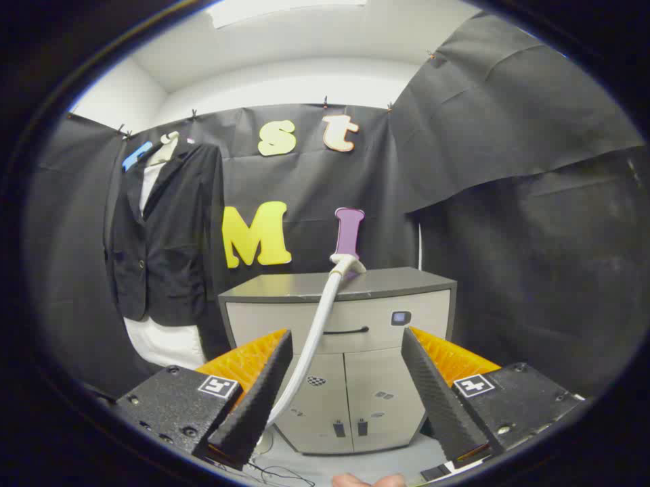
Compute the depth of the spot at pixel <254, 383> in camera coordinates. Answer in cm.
It's about 8cm away.
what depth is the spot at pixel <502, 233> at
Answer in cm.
Roughly 50cm.
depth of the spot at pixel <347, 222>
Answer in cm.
It's roughly 104cm from the lens.
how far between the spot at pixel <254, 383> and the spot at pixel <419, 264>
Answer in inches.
40in
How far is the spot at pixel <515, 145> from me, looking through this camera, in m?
The depth is 0.34m.
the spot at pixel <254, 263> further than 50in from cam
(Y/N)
N
